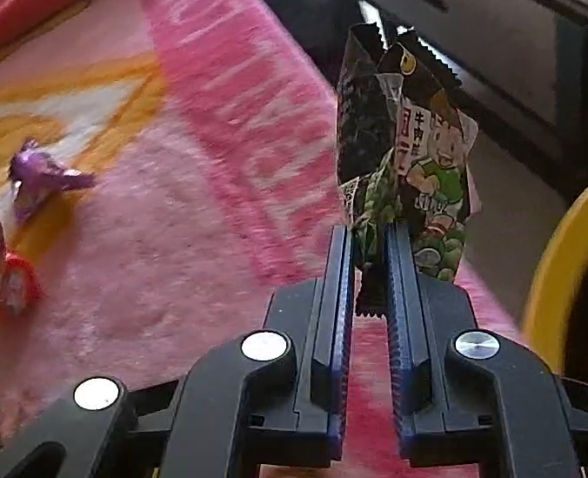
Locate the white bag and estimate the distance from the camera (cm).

not in view

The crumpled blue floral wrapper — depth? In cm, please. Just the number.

not in frame

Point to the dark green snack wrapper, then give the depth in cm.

(406, 156), 12.2 cm

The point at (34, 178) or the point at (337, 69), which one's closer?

point at (34, 178)

